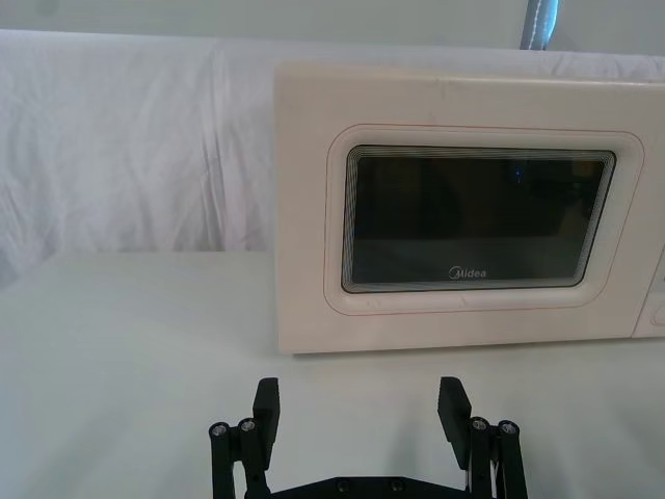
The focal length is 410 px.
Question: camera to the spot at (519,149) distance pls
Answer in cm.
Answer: 32.7 centimeters.

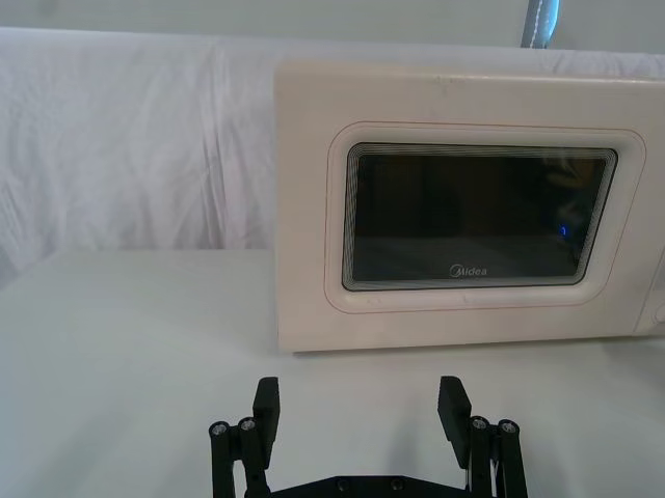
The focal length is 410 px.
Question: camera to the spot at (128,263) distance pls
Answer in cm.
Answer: 57.7 centimeters.

